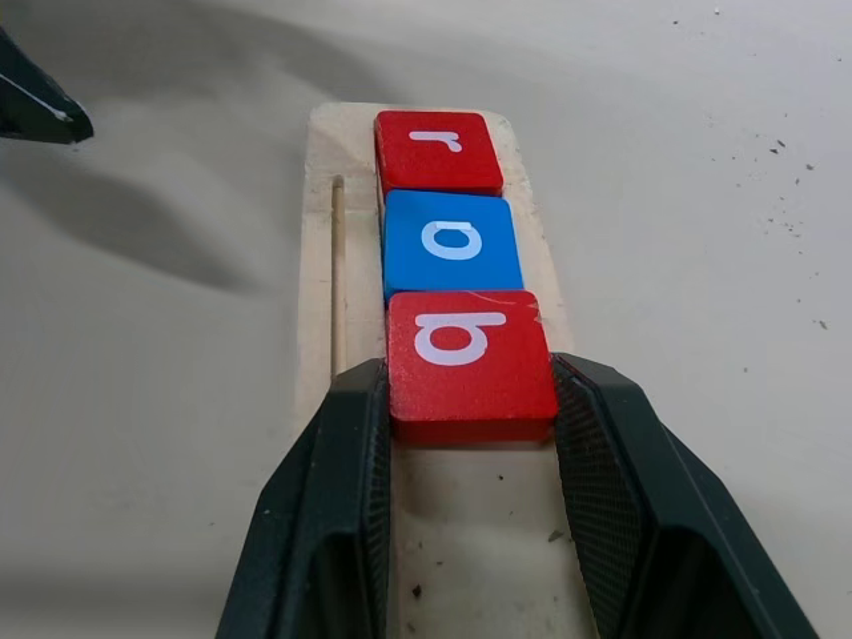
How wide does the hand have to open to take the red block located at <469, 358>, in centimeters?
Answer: 2.8 cm.
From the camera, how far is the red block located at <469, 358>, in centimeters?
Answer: 9.4 cm.
